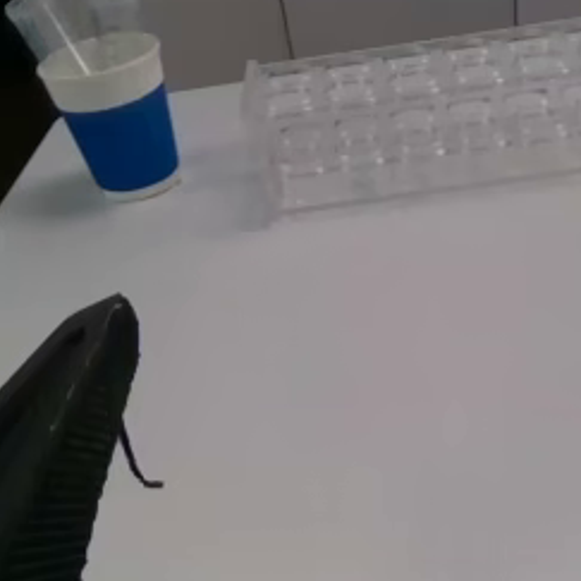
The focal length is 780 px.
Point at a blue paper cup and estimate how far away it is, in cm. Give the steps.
Location: (111, 94)
Edge pixels: (95, 38), (122, 199)
Apparent size = sqrt((122 - 95)**2 + (199 - 38)**2) = 163 px
Real size ~ 10.2 cm
Depth = focal length * real size / apparent size = 780 * 10.2 / 163 = 48.8 cm
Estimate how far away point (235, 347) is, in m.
0.392
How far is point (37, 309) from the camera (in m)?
0.443
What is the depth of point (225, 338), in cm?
39.9
